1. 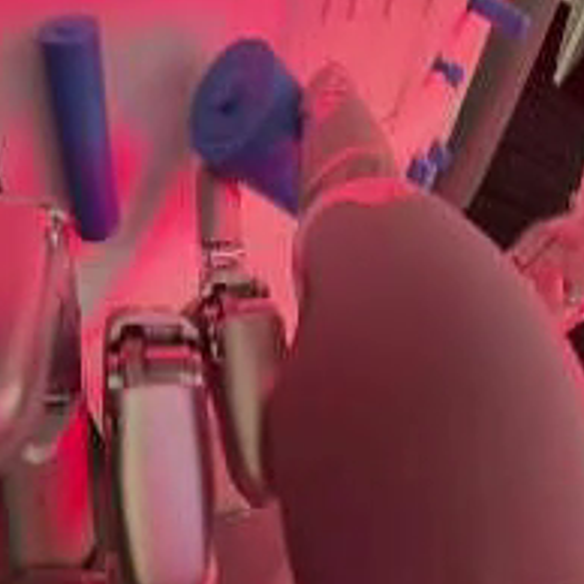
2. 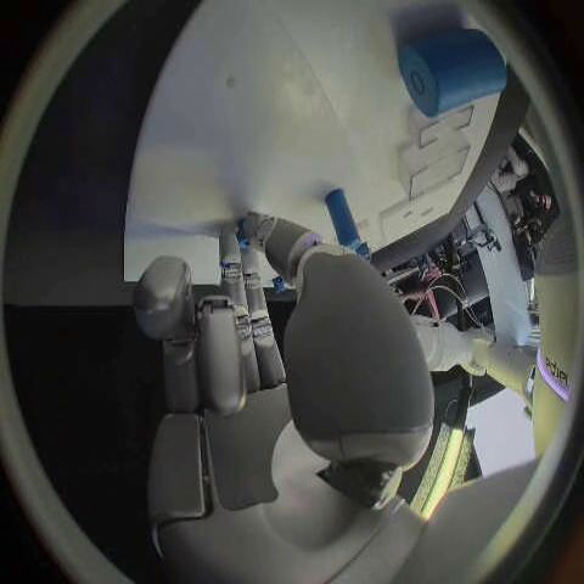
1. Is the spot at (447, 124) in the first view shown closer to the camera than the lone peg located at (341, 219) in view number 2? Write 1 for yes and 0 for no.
0
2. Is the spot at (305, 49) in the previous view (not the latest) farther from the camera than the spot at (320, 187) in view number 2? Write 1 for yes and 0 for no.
1
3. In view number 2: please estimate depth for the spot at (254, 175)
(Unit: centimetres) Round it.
roughly 9 centimetres
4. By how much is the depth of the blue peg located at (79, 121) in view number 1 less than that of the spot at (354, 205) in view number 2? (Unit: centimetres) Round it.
7 centimetres
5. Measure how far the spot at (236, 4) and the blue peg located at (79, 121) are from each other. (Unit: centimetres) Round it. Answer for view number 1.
roughly 6 centimetres
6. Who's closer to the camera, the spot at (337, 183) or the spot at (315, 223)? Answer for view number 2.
the spot at (337, 183)
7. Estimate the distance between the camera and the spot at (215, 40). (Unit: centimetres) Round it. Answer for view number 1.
roughly 12 centimetres
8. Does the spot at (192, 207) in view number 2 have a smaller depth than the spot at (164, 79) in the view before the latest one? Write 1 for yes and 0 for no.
1
